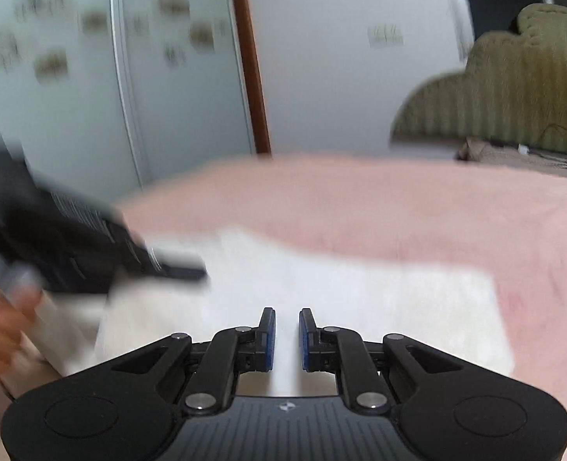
[request] Point (432, 137) to point (523, 320), how far in cm?
[reply] About 129.1 centimetres.
[request] I need to know if point (439, 86) is closer than 55 centimetres to the camera. Yes or no?
[reply] No.
[request] Estimate how far from the lens point (423, 116) is. Report lengths in cm.
[reply] About 118.8 centimetres.
[request] Which of point (328, 120) and point (165, 176) is at the front, depth-wise?
[reply] Point (165, 176).
[request] Estimate how far point (423, 116) lies from point (165, 176) in the physical scene. Report lengths in cm.
[reply] About 119.5 centimetres.
[request] Say the depth of point (206, 112). Report lengths in cm.
[reply] About 131.6 centimetres.
